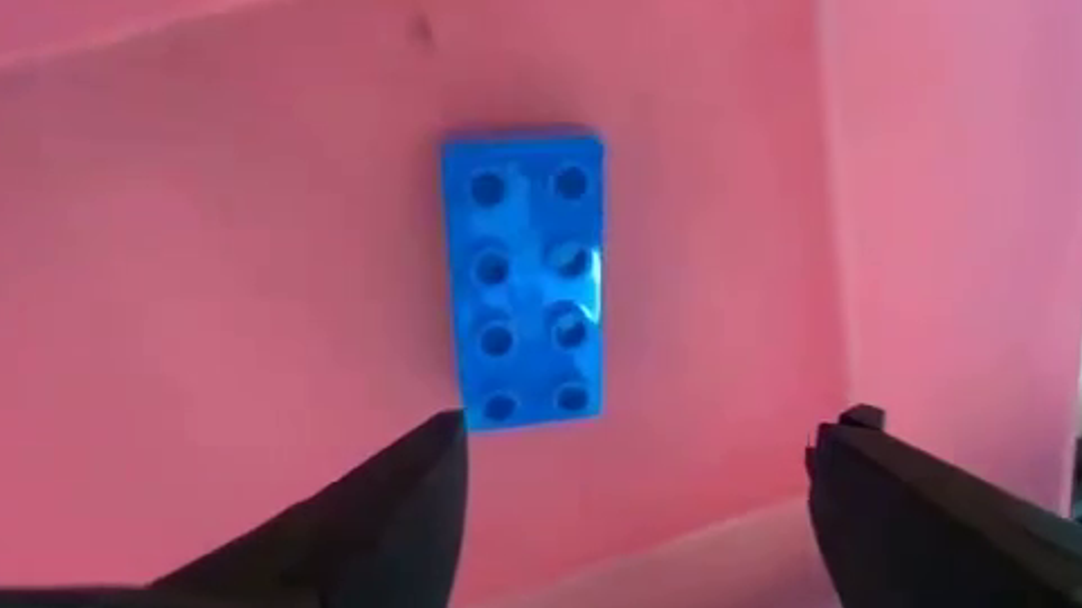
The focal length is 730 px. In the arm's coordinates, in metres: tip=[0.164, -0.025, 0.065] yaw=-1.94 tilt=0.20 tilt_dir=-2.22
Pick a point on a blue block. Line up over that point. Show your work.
Blue block: pixel (523, 275)
Where the gripper would land: (558, 294)
Offset right in the picture ≈ -0.008 m
Offset up in the picture ≈ 0.006 m
Picture right, in the arm's axes = (cos(yaw), sin(yaw)) = (cos(-1.94), sin(-1.94)) = (-0.361, -0.933)
Picture up, in the arm's axes = (-sin(yaw), cos(yaw)) = (0.933, -0.361)
Move = offset right · picture right + offset up · picture up = -0.008 · (-0.361, -0.933) + 0.006 · (0.933, -0.361) = (0.008, 0.005) m
New position = tip + move = (0.164, -0.025) + (0.008, 0.005) = (0.172, -0.020) m
Distance to move = √(0.008² + 0.005²) = 0.009 m
Lined up before moving (within 0.02 m)? 0.009 < 0.02, so yes
